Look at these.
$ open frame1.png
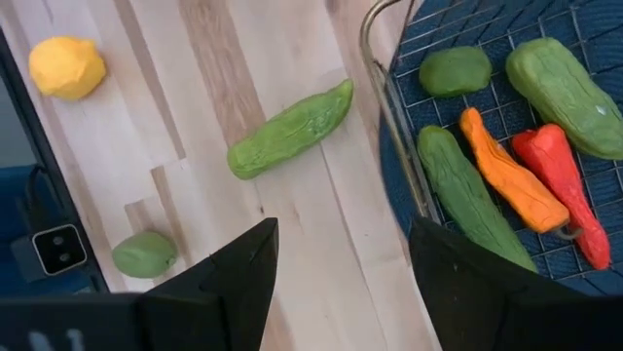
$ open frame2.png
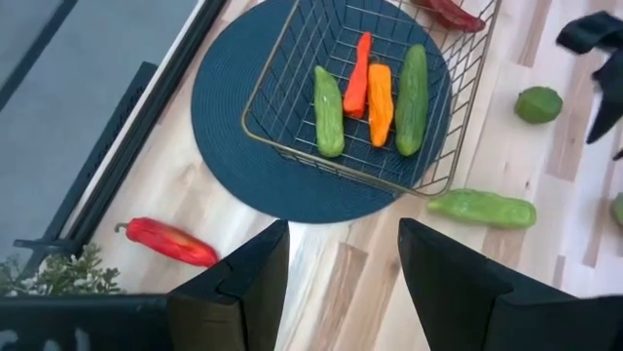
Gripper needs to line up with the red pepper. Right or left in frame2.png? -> Left
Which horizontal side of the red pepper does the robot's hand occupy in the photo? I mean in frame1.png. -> Left
